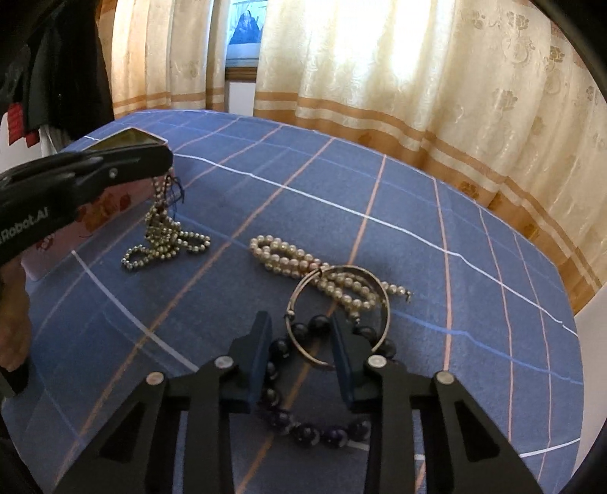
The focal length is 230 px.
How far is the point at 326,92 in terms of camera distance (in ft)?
1.810

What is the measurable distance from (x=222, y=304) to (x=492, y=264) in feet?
0.951

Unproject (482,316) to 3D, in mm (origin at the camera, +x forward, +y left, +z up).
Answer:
(154, -167, -51)

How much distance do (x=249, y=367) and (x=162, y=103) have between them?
1.161 m

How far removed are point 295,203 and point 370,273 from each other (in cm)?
10.0

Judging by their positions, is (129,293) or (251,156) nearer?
(129,293)

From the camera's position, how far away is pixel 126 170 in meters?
0.087

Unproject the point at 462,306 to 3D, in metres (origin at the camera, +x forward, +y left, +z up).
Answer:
(0.159, -0.142, -0.039)

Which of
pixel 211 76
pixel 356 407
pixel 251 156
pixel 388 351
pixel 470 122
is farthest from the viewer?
pixel 211 76

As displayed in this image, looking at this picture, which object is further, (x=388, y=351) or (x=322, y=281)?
(x=322, y=281)

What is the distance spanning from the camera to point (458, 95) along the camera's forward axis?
0.407 m

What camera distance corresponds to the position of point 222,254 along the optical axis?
164 millimetres

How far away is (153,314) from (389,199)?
25.5 cm

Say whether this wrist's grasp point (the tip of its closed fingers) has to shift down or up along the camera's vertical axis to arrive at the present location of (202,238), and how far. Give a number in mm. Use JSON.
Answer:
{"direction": "up", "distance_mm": 53}

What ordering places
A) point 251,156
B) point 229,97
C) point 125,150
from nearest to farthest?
point 125,150
point 251,156
point 229,97

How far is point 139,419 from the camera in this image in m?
0.046

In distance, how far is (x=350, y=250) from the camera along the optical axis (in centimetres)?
18.4

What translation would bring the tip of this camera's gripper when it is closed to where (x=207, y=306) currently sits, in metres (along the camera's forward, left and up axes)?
(0.006, 0.056, 0.007)

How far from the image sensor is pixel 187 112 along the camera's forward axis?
0.406 m

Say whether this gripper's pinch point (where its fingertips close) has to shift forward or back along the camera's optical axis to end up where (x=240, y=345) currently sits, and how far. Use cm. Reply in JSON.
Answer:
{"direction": "back", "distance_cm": 4.5}

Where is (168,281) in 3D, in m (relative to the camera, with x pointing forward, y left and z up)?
(0.141, 0.087, -0.014)

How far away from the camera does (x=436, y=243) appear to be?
20.8 cm

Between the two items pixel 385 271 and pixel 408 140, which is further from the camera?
pixel 408 140

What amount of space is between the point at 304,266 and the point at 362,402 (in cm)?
10.4

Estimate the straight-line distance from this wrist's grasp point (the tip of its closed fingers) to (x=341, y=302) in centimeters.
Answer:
3.6

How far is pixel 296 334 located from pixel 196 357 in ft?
0.191

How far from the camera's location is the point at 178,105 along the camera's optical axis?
0.658 meters
